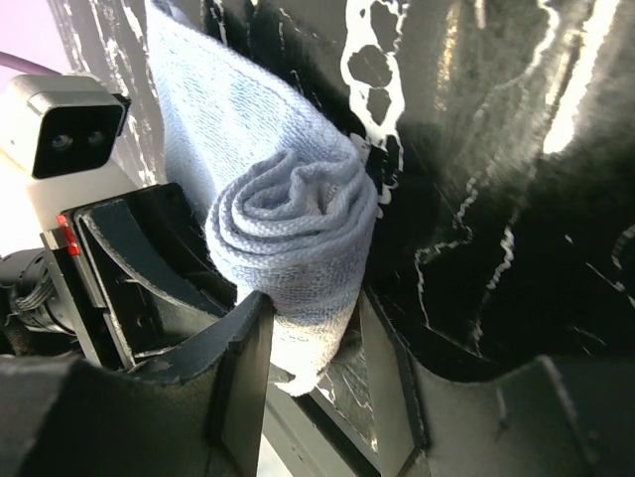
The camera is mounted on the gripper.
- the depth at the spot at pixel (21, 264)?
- 232 millimetres.
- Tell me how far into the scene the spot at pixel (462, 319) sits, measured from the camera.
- 117 millimetres.
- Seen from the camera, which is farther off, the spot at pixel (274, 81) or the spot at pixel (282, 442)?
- The spot at pixel (282, 442).
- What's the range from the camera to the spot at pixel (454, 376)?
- 64 millimetres.
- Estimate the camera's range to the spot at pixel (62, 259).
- 182 millimetres.
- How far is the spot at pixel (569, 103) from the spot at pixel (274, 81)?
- 88 millimetres.
